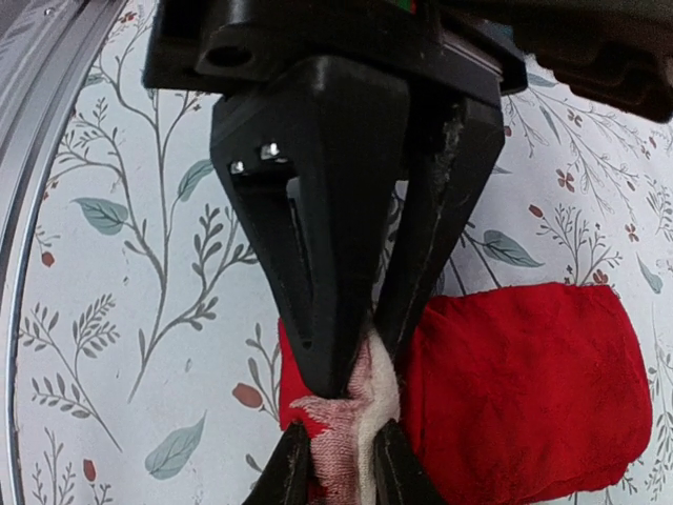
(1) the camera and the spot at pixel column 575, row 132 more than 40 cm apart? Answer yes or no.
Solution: no
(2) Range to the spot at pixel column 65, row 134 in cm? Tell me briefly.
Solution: Approximately 14.3 cm.
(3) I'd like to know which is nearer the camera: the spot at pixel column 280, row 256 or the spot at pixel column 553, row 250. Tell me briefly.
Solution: The spot at pixel column 280, row 256 is in front.
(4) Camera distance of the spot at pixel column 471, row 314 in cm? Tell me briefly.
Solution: Around 12.1 cm.
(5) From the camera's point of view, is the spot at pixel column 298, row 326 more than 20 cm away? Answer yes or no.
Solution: no
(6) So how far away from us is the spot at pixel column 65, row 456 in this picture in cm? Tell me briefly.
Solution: I'd say 9.1 cm.
